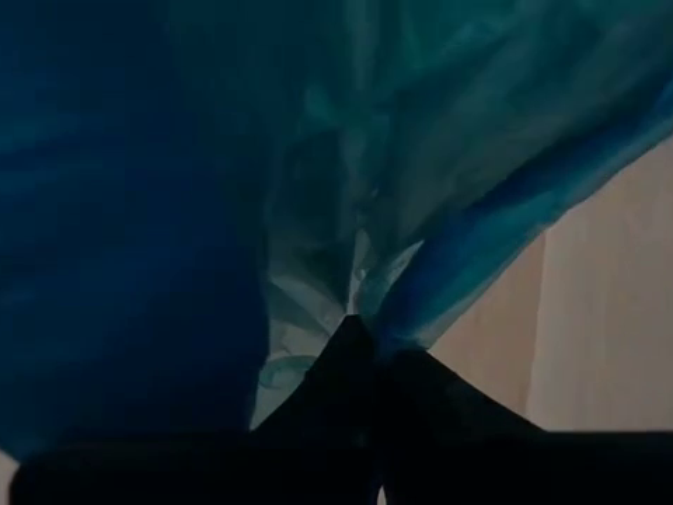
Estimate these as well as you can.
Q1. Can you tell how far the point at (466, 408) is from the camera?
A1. ~6.3 cm

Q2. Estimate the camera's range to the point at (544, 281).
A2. ~35.2 cm

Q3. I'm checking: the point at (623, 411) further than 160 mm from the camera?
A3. yes

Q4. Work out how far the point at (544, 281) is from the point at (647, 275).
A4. ~8.4 cm

